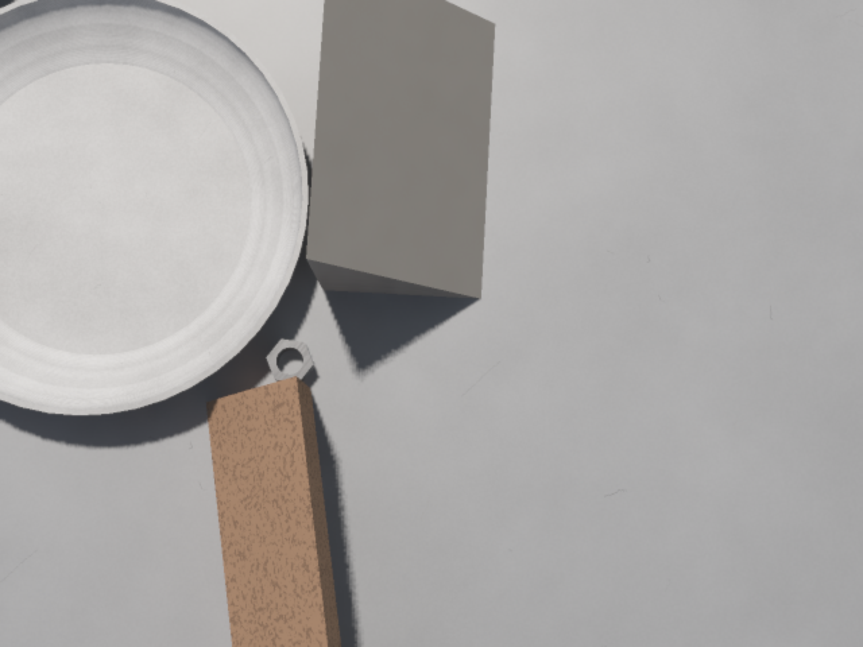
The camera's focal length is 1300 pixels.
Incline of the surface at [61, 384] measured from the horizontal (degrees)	34°
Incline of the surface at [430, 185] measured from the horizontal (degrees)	47°
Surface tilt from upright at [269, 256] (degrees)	58°
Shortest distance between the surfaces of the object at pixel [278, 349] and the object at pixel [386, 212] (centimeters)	2 cm
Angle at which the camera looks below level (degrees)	82°
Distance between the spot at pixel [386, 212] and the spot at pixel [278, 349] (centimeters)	6 cm
